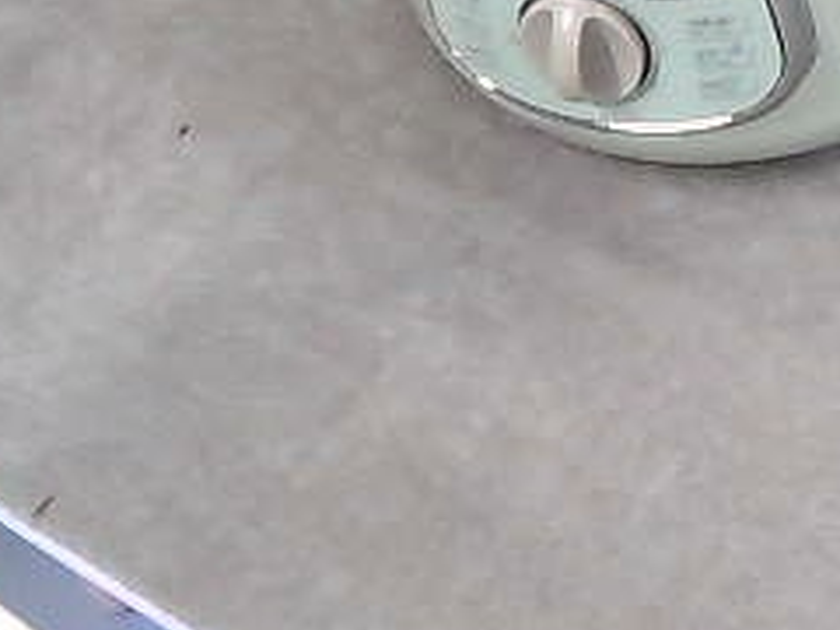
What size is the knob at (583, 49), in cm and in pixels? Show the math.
Real span: about 3.8 cm
Opposite edges: (520, 28), (646, 70)
Span in the image = sqrt((646 - 520)^2 + (70 - 28)^2) = 133 px
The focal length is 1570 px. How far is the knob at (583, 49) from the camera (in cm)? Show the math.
Distance from the camera = focal length * real span / span in the image = 1570 * 3.8 / 133 = 44.9 cm
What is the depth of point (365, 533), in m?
0.489
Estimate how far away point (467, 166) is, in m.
0.550
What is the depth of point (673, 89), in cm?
45.7
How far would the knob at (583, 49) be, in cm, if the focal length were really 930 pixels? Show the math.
Distance from the camera = focal length * real span / span in the image = 930 * 3.8 / 133 = 26.6 cm
